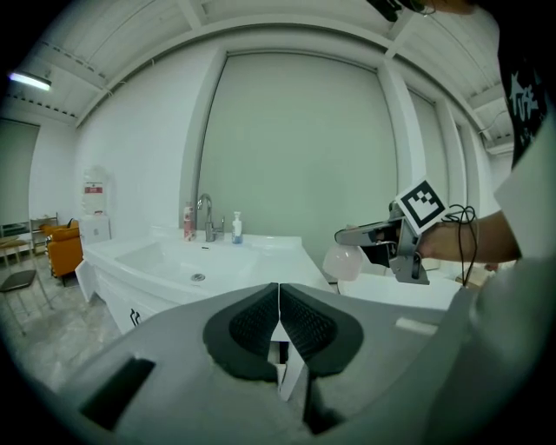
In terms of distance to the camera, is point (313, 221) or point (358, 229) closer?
point (358, 229)

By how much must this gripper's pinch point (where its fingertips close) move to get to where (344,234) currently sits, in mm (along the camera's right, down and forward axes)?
(116, -29, 123)

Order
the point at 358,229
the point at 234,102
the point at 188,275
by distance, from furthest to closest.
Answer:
the point at 234,102 → the point at 188,275 → the point at 358,229

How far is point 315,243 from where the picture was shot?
0.898 metres

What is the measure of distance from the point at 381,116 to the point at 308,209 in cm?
112.5

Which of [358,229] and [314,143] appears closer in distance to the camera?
[358,229]

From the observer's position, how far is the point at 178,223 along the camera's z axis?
0.737 meters

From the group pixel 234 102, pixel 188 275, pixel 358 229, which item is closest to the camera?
pixel 358 229

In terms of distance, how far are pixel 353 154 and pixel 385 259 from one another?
0.928 meters

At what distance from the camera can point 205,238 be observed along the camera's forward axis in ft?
2.303

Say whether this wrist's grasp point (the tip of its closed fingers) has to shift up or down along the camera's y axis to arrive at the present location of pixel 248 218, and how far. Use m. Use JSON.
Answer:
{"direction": "up", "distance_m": 0.072}

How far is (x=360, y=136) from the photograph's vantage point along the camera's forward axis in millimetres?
834

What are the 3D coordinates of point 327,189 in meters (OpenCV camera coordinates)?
(0.343, -0.219, 0.871)

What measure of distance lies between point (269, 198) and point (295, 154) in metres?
0.365

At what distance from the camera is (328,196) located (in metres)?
0.875

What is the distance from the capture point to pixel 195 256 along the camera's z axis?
62.4cm

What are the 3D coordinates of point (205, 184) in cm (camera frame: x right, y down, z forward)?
(-54.3, -27.1, 88.0)

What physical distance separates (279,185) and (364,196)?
638 mm

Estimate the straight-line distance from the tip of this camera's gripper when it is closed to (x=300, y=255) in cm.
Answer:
50.9

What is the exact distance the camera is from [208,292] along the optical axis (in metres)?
0.263

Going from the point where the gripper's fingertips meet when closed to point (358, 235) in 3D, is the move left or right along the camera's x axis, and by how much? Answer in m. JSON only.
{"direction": "right", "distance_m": 0.135}

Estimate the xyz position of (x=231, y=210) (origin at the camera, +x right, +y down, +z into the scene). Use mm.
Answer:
(-333, -74, 892)

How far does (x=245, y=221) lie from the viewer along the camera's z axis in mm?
895

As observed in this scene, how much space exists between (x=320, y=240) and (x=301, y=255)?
35.3cm

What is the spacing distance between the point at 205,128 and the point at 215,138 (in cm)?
15.0

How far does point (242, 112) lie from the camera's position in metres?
0.835

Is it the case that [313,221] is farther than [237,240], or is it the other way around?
[313,221]
